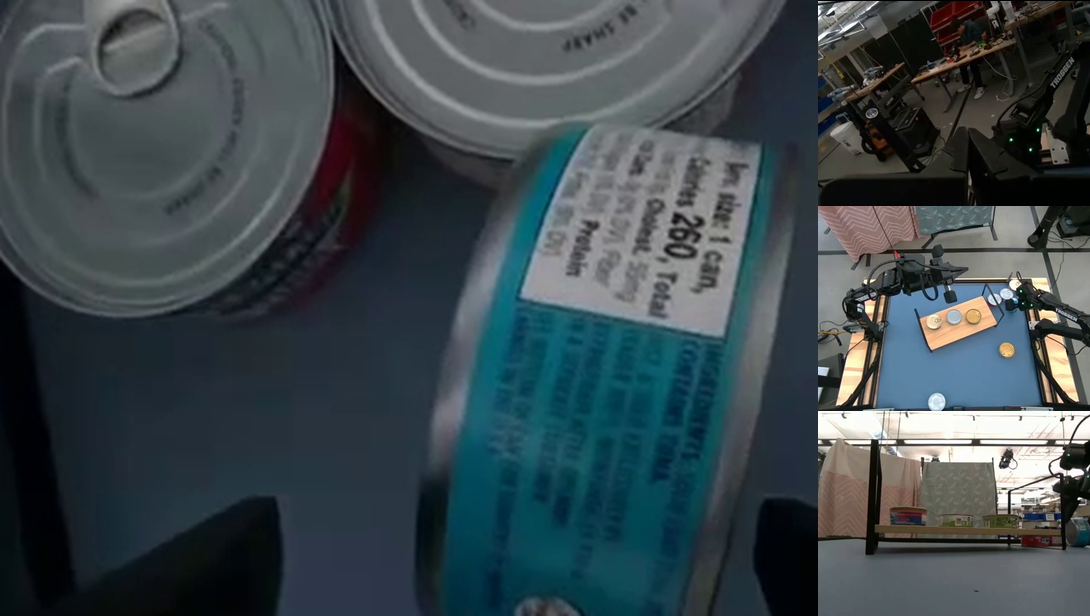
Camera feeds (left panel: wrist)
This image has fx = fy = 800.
- lateral move to align with the blue-labelled tin at x=603, y=423: right 0.7 cm
- distance camera to the blue-labelled tin at x=603, y=423: 9.1 cm
- Up/down to aim the fingers at the blue-labelled tin at x=603, y=423 (camera frame): up
